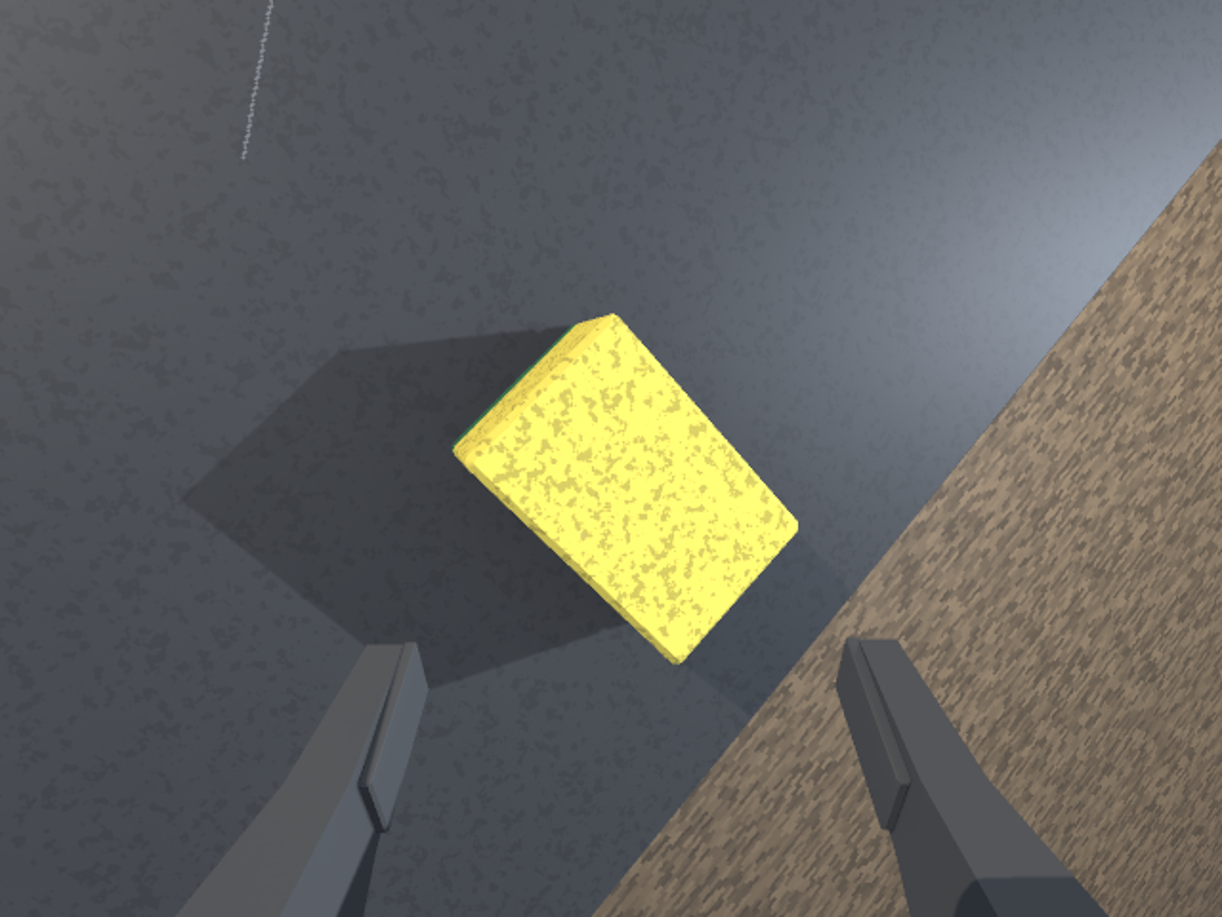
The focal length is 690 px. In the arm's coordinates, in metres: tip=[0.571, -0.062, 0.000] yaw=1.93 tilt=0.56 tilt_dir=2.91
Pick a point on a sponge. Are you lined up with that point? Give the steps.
Sponge: at (629, 484)
Spot straight below the gripper: (526, 544)
Gap right in the image ≈ 0.022 m
Gap up in the image ≈ 0.024 m
Image right, in the arm's axes = (cos(yaw), sin(yaw)) = (cos(1.93), sin(1.93)) = (-0.352, 0.936)
Image up, in the arm's axes = (-sin(yaw), cos(yaw)) = (-0.936, -0.352)
Move = gap right × image right + gap up × image up = 0.022 × (-0.352, 0.936) + 0.024 × (-0.936, -0.352) = (-0.030, 0.012) m
Goal = tip + move = (0.571, -0.062) + (-0.030, 0.012) = (0.541, -0.050) m
Length of the move = √((-0.030)² + 0.012²) = 0.032 m
Lined up (within 0.02 m)? 0.032 ≥ 0.02, so no
